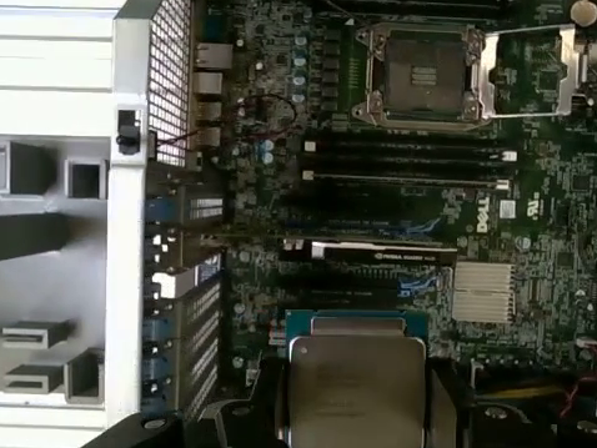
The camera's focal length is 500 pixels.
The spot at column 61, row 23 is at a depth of 396 millimeters.
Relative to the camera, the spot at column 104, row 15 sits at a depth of 393 millimeters.
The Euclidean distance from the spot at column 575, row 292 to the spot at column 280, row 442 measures 342 millimeters.
